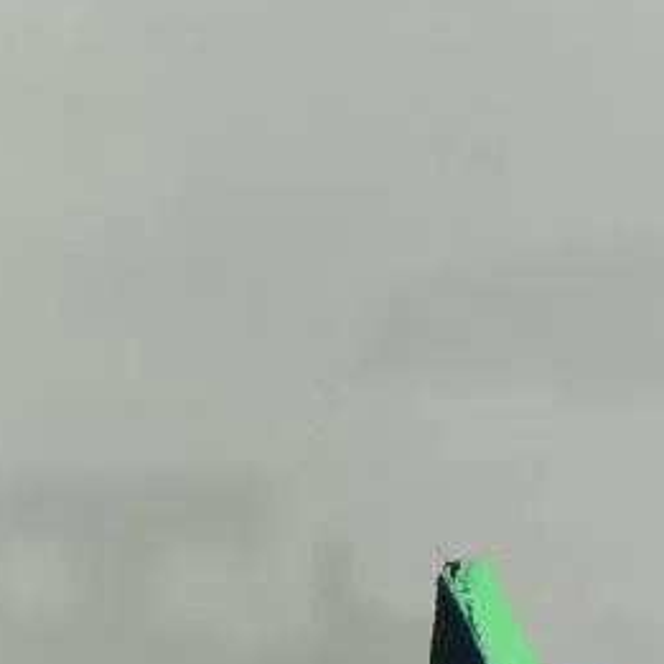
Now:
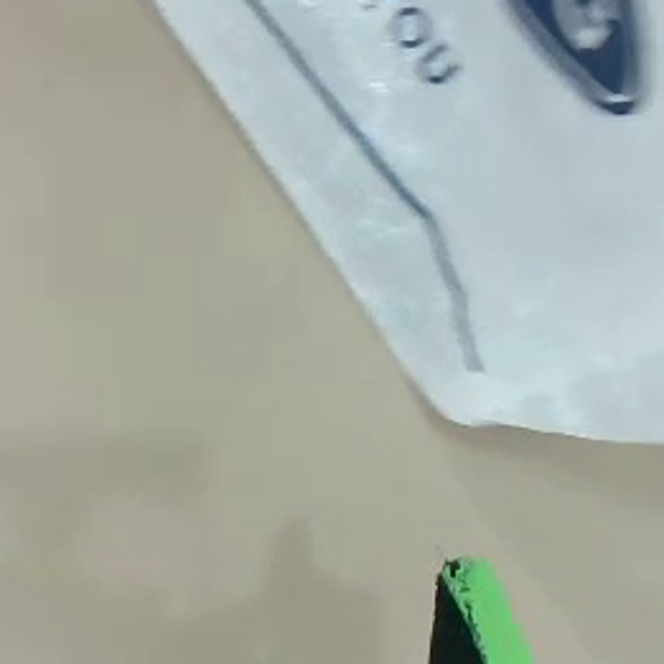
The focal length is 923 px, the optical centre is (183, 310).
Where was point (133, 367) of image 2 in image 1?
[258, 390]
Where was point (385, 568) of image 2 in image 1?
[528, 601]
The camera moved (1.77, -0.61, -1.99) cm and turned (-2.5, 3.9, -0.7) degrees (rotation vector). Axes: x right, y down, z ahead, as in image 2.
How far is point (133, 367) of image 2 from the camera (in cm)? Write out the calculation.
Match in image 1: (258, 390)
Lens distortion: small
Corrected for the turn = (258, 390) rotated by (2.5, -3.9, 0.7) degrees = (194, 350)
Shift in x = 194 - 133 = 61 px
Pixels from centre = 194 - 183 = 11 px
Depth = (focal length * move right - pixels from centre * move ahead) / shift = (923 * 1.77 - 11 * (-1.99)) / 61 = (1633.71 - (-21.89)) / 61 = 1655.6 / 61 = 27.1 cm
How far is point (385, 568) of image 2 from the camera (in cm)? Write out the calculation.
Match in image 1: (528, 601)
Lens distortion: too large to triangulate
Depth ~ 25.9 cm
